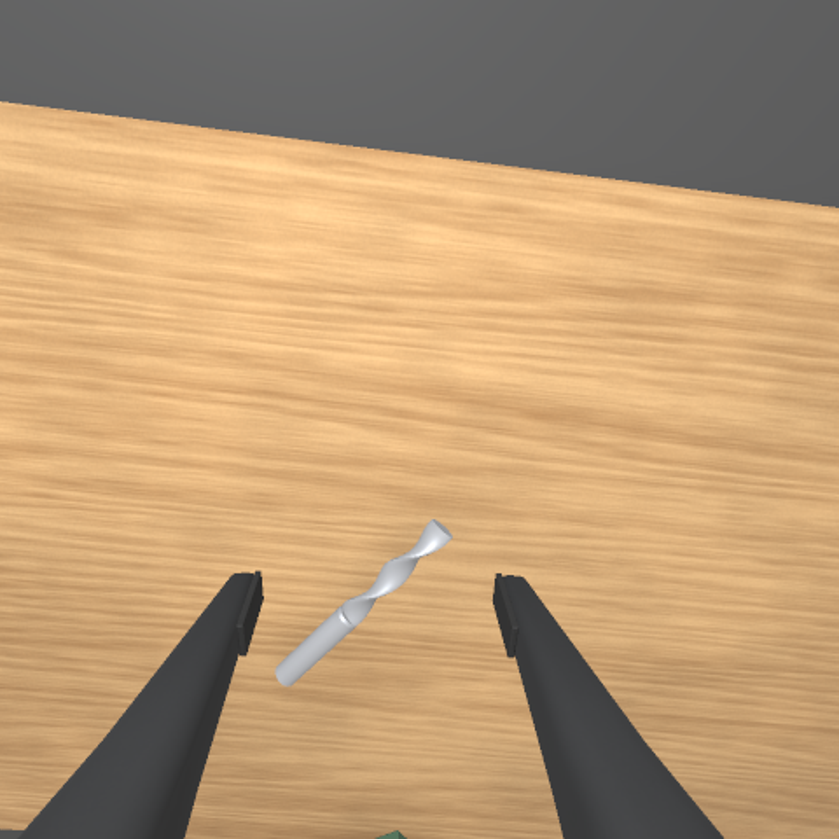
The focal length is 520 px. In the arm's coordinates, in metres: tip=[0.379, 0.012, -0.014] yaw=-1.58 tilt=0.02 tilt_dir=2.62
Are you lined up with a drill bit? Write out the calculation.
Drill bit: at (359, 605)
Where the gripper would land: (380, 529)
Offset right in the picture ~ -0.006 m
Offset up in the picture ~ -0.024 m
Picture right, in the arm's axes = (cos(yaw), sin(yaw)) = (cos(-1.58), sin(-1.58)) = (-0.009, -1.000)
Picture up, in the arm's axes = (-sin(yaw), cos(yaw)) = (1.000, -0.009)
Move = offset right * picture right + offset up * picture up = -0.006 * (-0.009, -1.000) + (-0.024) * (1.000, -0.009) = (-0.024, 0.006) m
New position = tip + move = (0.379, 0.012) + (-0.024, 0.006) = (0.355, 0.018) m
Distance to move = sqrt((-0.024)**2 + 0.006**2) = 0.025 m
Lined up (within 0.02 m)? 0.025 >= 0.02, so no
